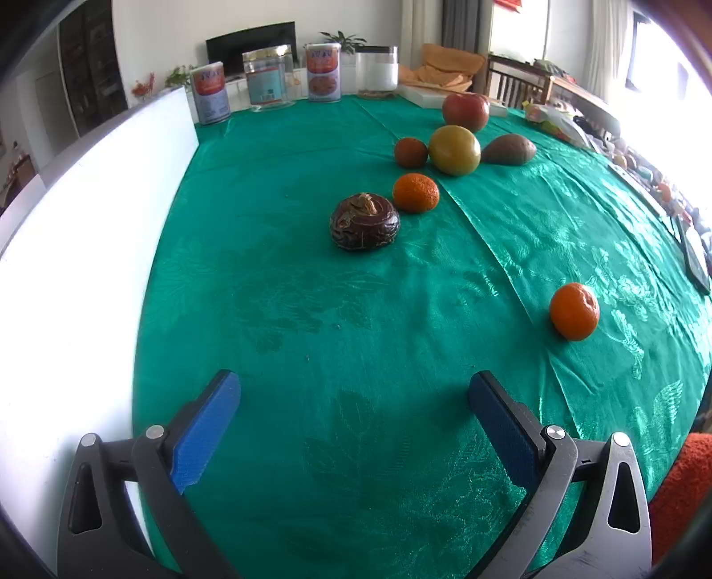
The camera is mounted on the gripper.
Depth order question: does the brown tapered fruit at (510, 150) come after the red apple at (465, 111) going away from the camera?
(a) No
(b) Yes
a
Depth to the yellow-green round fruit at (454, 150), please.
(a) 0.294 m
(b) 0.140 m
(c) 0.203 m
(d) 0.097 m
c
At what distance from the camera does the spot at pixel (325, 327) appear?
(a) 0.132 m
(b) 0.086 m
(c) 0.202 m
a
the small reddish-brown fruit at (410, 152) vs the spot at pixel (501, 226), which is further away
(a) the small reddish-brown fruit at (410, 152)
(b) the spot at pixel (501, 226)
a
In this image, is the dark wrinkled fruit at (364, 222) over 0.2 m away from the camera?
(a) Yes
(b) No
b
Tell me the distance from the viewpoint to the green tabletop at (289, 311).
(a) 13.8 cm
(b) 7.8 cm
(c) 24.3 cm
a
